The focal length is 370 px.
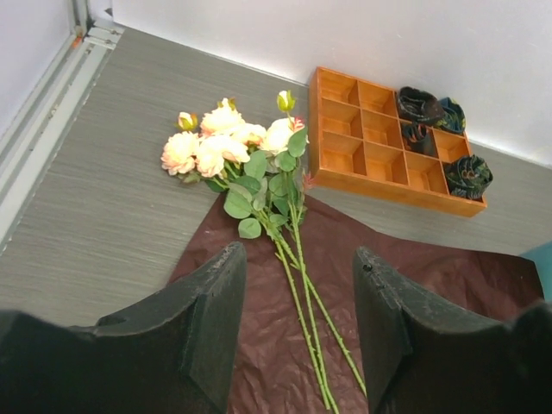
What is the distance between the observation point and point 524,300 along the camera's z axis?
47.8 centimetres

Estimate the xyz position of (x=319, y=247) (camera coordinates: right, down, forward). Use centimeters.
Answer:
(6.9, 6.4, 58.0)

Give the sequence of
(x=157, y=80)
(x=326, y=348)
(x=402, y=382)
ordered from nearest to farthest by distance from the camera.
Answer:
1. (x=402, y=382)
2. (x=326, y=348)
3. (x=157, y=80)

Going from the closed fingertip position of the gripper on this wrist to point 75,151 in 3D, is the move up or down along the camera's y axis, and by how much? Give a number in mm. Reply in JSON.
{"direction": "up", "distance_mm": 98}

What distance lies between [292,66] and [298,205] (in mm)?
341

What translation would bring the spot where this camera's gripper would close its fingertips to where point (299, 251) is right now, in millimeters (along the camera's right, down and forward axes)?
(27, 46, 394)

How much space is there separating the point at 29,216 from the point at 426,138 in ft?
2.150

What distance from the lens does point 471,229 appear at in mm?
700

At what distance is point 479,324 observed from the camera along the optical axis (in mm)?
67

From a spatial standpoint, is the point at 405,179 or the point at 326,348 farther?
the point at 405,179

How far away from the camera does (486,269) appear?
53.2 centimetres

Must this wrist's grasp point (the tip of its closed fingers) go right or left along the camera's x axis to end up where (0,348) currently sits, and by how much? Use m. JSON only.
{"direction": "left", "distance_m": 0.034}

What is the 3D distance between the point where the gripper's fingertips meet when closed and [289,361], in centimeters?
37.4

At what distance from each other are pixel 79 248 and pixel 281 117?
0.402 meters

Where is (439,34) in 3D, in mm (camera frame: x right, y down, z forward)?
(305, -323, 672)

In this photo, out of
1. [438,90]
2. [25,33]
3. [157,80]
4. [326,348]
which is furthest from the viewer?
[438,90]

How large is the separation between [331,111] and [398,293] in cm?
66.5

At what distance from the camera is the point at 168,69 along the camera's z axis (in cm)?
68.4

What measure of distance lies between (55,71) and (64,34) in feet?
0.270

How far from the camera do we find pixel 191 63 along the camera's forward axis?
0.710 m

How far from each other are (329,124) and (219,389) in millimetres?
661

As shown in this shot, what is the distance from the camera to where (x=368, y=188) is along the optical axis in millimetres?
651

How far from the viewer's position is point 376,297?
9.5cm

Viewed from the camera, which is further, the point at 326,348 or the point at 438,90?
the point at 438,90

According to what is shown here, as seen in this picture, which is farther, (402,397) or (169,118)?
(169,118)

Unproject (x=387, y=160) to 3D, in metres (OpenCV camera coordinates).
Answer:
(0.215, -0.089, 0.701)

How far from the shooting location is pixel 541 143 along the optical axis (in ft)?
2.830
